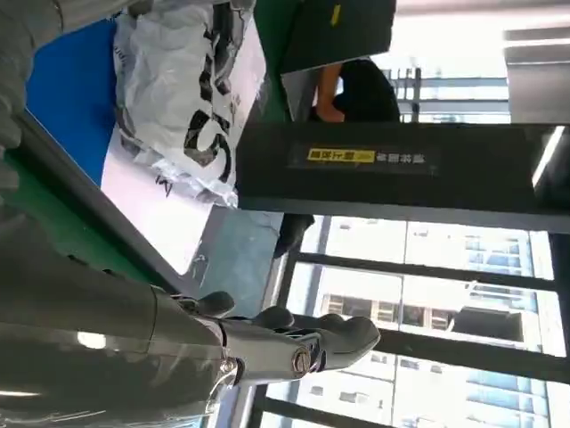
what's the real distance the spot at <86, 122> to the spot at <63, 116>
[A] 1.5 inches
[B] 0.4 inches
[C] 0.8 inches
[C] 0.8 inches
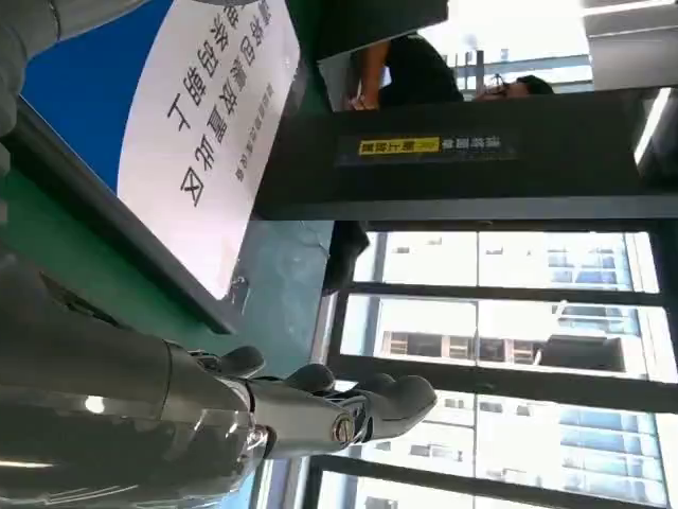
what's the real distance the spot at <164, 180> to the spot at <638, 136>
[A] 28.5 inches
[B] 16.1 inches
[B] 16.1 inches
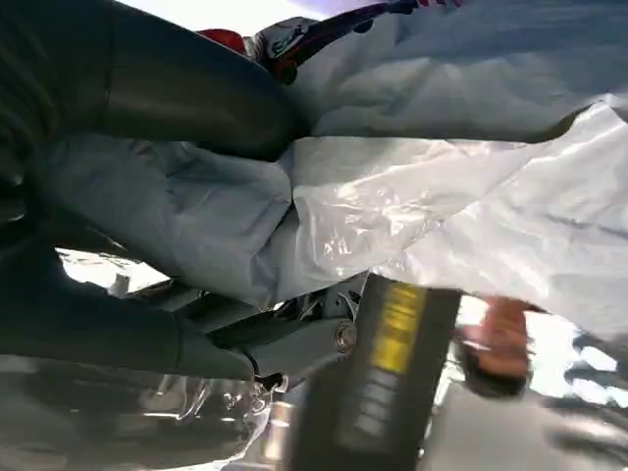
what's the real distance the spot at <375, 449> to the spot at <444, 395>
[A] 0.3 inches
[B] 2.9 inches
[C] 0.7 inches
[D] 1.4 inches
[B] 2.9 inches
